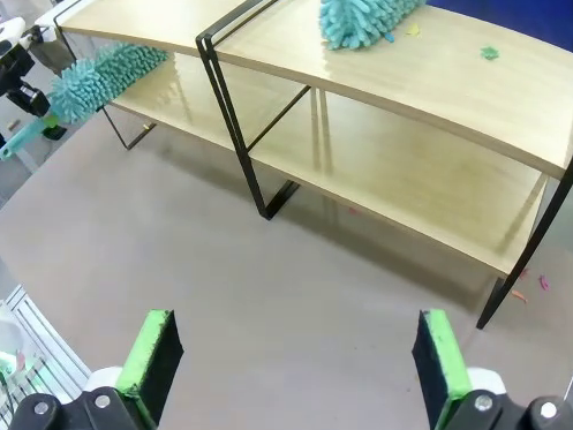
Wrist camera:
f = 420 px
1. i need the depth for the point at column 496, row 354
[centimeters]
Approximately 52.5 centimeters.
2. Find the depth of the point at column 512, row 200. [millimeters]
Approximately 486 millimeters.
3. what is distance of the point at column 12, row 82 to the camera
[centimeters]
Approximately 55.1 centimeters.
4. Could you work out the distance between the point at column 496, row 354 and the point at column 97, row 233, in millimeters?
Approximately 746 millimeters.
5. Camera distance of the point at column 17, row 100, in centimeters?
Approximately 58.7 centimeters.
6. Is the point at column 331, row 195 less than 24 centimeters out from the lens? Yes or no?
No.
